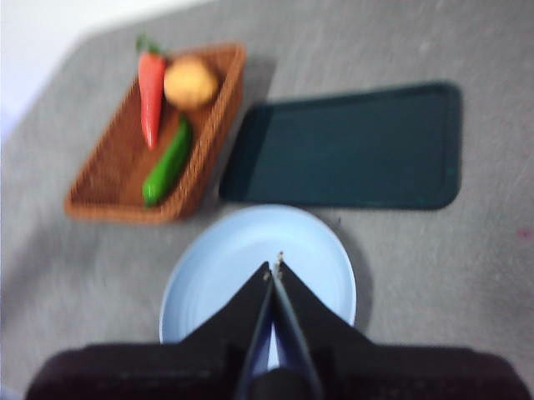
Input: Which way, right or left, should a helper shove the pepper near column 160, row 181, as seen by the camera, so the gap between it and the gripper shrinks?
Output: right
Input: If the pepper near column 160, row 181 swapped spots with whatever lies at the centre of the frame, would the centre item head left or right?
Output: left
